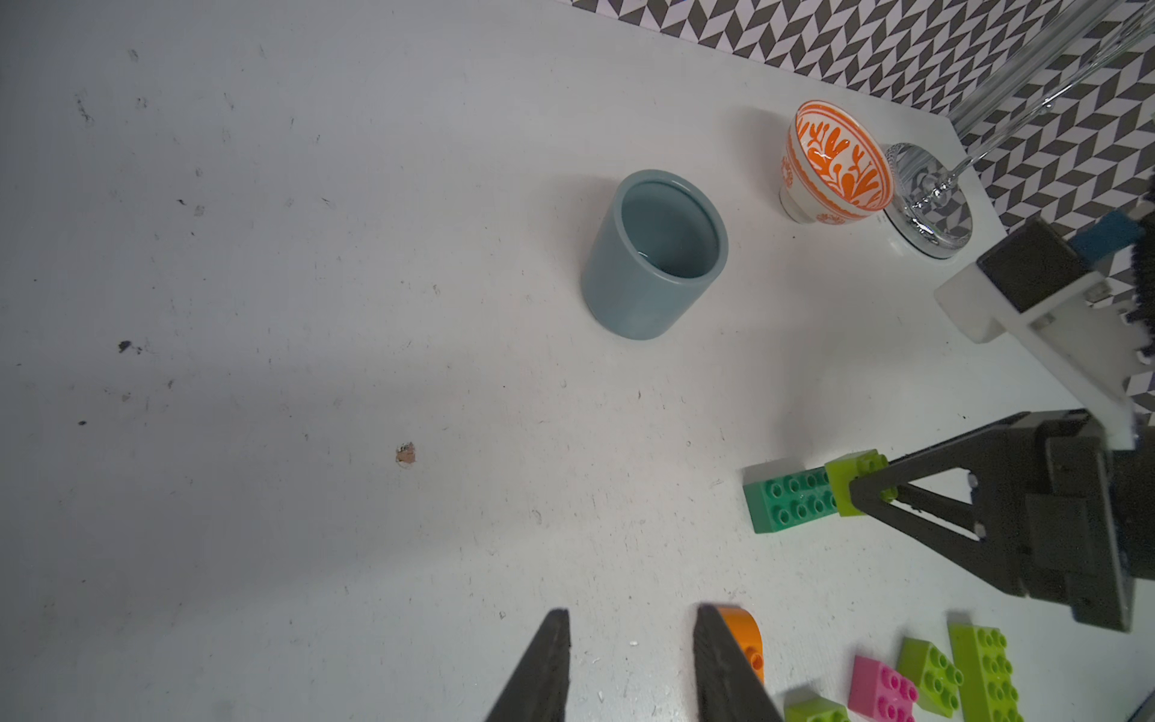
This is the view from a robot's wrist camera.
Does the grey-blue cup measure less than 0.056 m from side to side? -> No
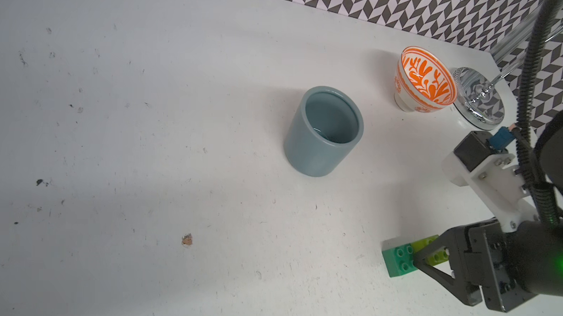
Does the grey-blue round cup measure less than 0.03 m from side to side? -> No
